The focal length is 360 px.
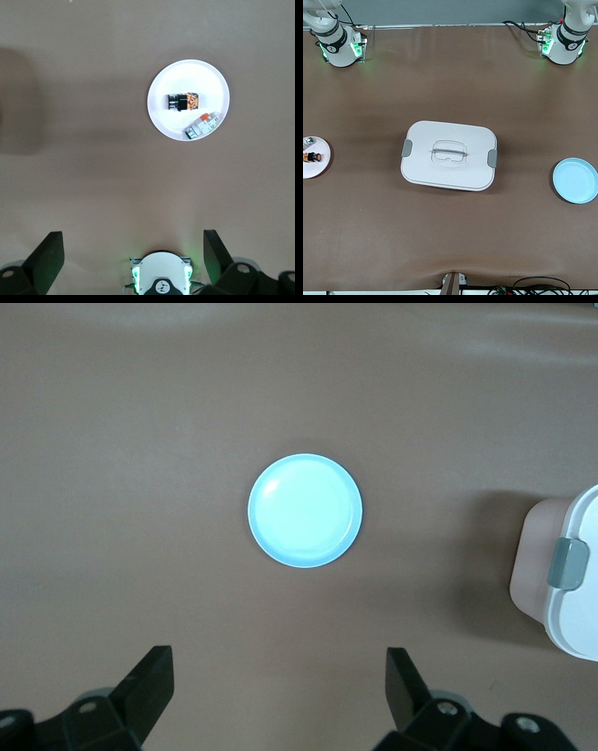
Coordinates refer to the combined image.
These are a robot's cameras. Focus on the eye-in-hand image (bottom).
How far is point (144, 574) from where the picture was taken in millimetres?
618

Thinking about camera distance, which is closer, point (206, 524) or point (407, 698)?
point (407, 698)

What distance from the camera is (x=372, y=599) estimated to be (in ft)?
2.03

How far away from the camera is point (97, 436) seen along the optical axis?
0.60 meters

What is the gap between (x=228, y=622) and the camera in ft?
2.05

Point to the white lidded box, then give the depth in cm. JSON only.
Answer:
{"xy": [572, 579], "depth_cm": 45.4}

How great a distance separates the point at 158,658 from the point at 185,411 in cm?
53.8

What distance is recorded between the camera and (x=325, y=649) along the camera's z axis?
627 mm

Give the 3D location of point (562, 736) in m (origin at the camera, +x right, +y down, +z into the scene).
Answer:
(0.066, 0.052, 0.091)

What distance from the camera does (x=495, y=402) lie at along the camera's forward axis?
59.2cm

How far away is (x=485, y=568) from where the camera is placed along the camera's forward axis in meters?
0.61

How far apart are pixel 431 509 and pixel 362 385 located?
23.4 cm

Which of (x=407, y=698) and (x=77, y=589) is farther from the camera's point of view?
(x=77, y=589)

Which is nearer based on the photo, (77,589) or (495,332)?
(495,332)

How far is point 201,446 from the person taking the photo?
0.60 meters

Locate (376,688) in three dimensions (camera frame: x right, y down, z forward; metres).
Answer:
(0.132, 0.276, 0.633)

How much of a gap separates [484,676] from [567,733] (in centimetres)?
18.2

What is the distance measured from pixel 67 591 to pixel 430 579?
0.62 metres
